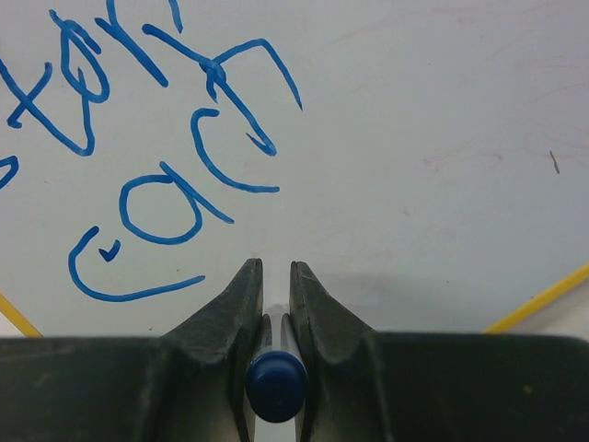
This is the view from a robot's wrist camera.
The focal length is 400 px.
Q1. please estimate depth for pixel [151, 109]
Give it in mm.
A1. 169 mm

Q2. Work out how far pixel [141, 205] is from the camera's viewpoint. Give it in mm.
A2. 180 mm

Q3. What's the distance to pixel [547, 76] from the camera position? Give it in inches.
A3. 6.4 in

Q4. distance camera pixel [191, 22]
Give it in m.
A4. 0.159 m

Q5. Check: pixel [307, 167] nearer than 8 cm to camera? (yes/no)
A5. no

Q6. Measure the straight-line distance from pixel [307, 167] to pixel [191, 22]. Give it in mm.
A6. 75 mm

